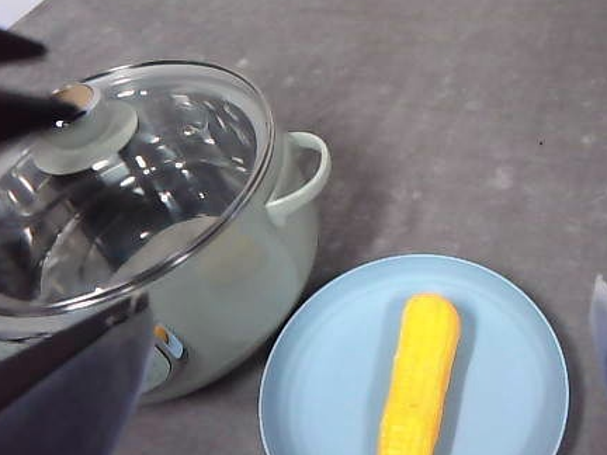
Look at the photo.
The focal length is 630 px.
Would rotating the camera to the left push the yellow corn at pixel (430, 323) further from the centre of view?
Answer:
Yes
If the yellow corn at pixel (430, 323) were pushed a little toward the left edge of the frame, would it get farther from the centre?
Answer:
No
